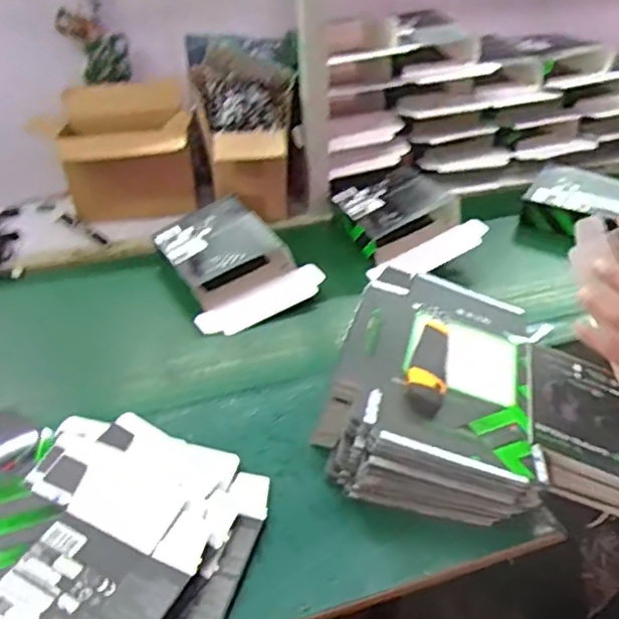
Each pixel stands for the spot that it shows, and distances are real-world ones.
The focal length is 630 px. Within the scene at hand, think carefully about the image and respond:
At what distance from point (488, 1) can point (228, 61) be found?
0.754 meters

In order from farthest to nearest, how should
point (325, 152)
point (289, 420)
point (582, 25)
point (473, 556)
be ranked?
point (582, 25)
point (325, 152)
point (289, 420)
point (473, 556)

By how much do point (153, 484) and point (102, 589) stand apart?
113 mm

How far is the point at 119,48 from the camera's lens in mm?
1125

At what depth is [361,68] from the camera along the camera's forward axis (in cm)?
117.3

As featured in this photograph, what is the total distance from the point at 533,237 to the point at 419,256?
256 mm

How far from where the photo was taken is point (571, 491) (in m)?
0.651

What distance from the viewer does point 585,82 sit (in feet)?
4.485

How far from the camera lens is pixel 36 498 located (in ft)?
2.098

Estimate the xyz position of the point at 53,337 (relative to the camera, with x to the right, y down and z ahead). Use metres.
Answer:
(-0.399, 0.043, 0.987)

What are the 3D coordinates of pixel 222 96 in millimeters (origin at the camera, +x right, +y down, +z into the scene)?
(-162, -396, 1179)

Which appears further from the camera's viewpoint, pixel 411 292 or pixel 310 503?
pixel 411 292

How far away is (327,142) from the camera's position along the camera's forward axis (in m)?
1.174

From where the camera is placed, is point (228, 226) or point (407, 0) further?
point (407, 0)

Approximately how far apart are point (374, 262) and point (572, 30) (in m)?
1.076

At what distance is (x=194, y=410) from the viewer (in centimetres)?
77.4

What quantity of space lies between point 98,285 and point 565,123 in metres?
0.999

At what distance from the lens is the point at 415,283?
2.732 feet

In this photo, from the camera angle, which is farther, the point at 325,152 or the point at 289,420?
the point at 325,152

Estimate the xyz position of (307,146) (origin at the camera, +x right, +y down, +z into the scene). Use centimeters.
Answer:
(-0.3, -30.2, 117.1)

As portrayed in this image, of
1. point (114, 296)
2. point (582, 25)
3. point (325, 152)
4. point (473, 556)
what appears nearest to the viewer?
point (473, 556)

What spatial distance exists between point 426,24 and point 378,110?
8.85 inches

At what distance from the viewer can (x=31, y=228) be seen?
3.738ft
